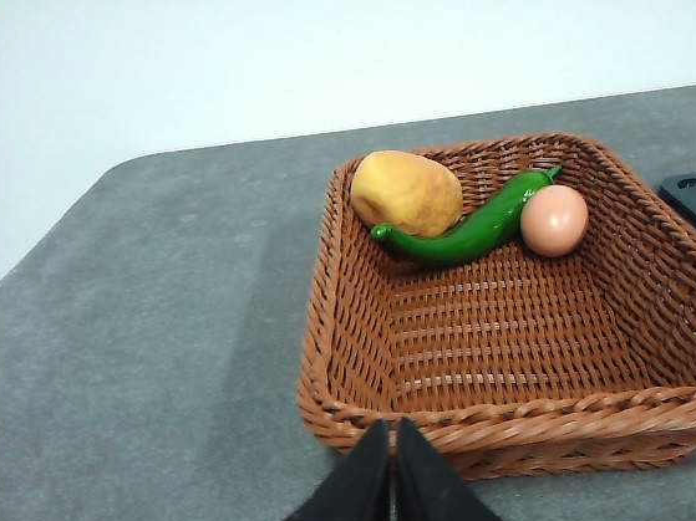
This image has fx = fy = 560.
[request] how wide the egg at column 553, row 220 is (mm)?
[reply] About 41mm.
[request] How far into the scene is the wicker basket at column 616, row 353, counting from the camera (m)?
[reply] 0.297m.
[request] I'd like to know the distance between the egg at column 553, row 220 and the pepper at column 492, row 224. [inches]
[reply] The distance is about 1.6in.
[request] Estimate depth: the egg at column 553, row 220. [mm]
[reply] Estimated at 357mm.
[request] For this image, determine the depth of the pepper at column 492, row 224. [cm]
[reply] 38.0cm or so.
